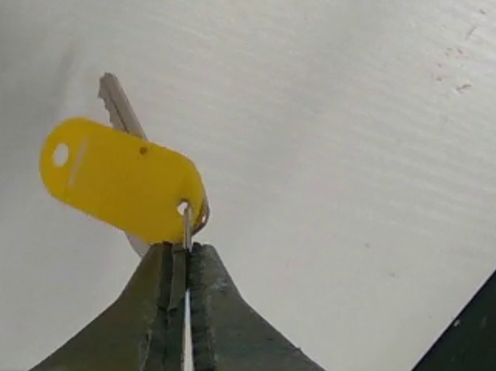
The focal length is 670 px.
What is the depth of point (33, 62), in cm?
19.3
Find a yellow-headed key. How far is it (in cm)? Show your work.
Location: (112, 175)
Edges: (42, 148), (201, 212)
Apparent span = sqrt((201 - 42)**2 + (212 - 148)**2) = 171 px
Real span ~ 3.9 cm
Depth = focal length * real span / apparent span = 670 * 3.9 / 171 = 15.3 cm
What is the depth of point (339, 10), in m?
0.203
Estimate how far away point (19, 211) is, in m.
0.219
